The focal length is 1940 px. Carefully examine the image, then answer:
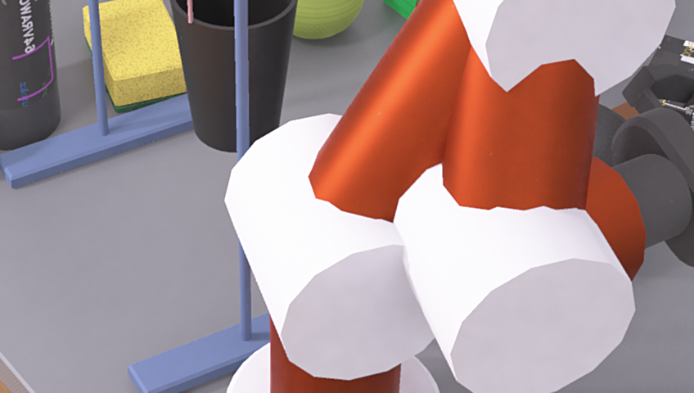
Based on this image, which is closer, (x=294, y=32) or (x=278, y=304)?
(x=278, y=304)

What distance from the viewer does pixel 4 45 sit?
4.513 ft

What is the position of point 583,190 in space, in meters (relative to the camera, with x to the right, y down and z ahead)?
(0.127, -0.003, 1.040)

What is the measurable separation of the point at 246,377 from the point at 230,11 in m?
0.239

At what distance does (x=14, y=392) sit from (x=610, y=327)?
0.453 m

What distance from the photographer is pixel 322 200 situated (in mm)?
1082

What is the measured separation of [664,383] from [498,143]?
34.3 cm

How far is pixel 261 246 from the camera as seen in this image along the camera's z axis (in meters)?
1.098

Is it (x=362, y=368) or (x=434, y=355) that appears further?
(x=434, y=355)

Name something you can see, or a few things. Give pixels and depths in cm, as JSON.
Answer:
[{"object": "cup", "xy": [218, 65], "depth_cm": 120.8}]

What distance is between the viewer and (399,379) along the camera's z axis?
119.9 centimetres

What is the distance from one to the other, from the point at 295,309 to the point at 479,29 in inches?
7.64

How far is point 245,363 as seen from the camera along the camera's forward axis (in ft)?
4.098

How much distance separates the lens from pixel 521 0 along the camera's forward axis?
0.966 metres

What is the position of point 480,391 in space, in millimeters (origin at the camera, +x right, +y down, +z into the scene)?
(72, 105, 1041)

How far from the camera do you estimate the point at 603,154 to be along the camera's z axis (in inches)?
55.87

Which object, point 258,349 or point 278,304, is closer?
point 278,304

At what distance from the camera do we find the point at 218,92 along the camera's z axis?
122.7cm
